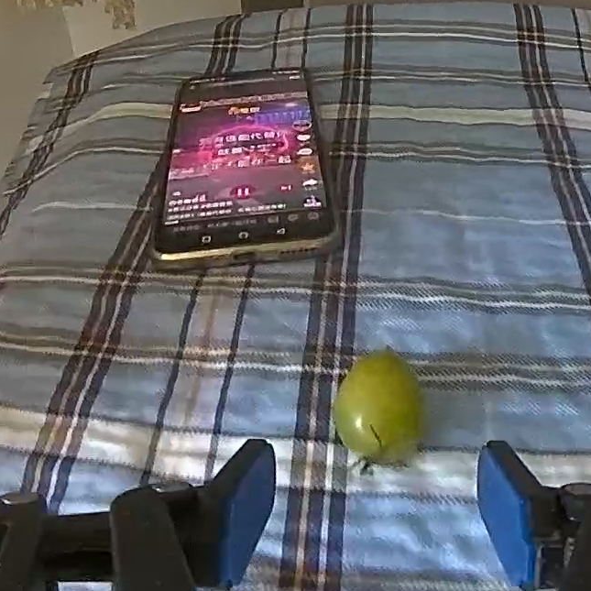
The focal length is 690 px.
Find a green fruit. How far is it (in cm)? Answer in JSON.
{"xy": [381, 406], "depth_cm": 19.2}
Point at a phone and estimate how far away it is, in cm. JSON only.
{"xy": [244, 191], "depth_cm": 29.2}
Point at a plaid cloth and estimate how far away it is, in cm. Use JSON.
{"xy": [498, 145], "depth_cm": 33.4}
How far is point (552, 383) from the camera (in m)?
0.224
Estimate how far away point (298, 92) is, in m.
0.358
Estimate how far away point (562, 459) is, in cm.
20.2
